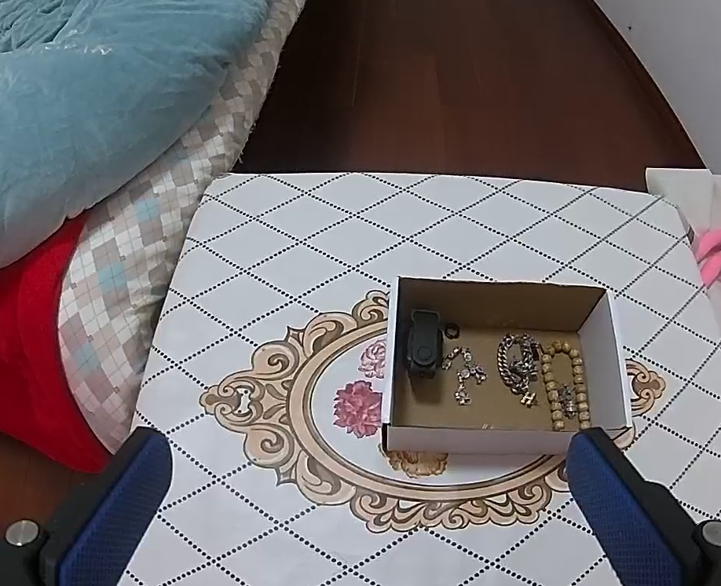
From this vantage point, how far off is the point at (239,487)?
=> ~35.1 cm
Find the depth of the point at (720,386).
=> ~36.7 cm
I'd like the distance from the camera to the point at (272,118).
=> ~128.4 cm
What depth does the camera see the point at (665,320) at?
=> ~41.0 cm
